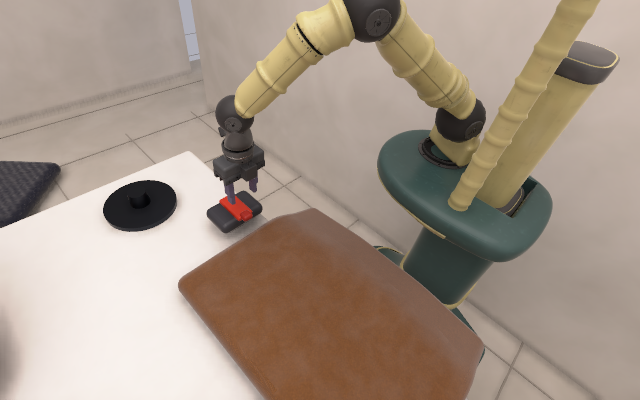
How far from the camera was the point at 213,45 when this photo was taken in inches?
84.09

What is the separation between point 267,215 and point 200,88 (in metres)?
1.58

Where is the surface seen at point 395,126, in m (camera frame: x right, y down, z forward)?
(0.336, -0.327, 1.428)

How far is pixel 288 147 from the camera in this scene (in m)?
2.09

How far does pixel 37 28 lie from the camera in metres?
2.04

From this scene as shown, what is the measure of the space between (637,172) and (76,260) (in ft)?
4.94

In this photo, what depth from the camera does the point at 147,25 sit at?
2484 millimetres

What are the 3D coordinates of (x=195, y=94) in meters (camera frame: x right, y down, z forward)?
(-1.054, -0.893, 2.717)

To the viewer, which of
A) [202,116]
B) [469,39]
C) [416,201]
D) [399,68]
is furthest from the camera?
[202,116]

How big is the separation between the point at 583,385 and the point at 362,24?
1749 mm

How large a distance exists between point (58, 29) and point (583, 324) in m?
3.31

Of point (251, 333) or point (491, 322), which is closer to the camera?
point (251, 333)

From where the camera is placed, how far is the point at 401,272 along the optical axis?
2.699 ft

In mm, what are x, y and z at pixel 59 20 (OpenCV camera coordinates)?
(-1703, -1173, 2097)

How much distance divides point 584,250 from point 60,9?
3104mm

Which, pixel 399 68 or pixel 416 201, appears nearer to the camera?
pixel 399 68

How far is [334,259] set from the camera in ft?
2.54

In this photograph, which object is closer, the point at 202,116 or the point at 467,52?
the point at 467,52

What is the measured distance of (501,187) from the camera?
735 millimetres

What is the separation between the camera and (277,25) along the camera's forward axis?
1640 millimetres

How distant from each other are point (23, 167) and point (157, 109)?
95.6 centimetres

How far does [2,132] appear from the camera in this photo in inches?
83.70

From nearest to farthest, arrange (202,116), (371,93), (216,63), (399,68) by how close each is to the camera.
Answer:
1. (399,68)
2. (371,93)
3. (216,63)
4. (202,116)
